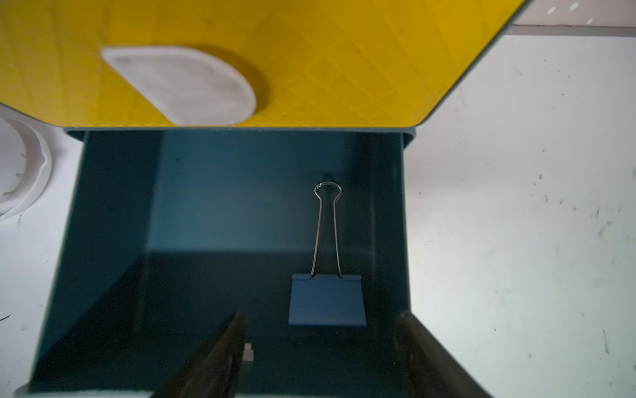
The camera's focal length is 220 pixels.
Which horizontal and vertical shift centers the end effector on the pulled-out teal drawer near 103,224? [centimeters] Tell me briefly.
13.0 centimetres left and 1.5 centimetres up, roughly.
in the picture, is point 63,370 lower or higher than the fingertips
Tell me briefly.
In the picture, point 63,370 appears lower than the fingertips.
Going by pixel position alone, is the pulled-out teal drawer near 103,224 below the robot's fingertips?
No.
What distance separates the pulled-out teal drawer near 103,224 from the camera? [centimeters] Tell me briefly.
Roughly 13.2 centimetres from the viewpoint.
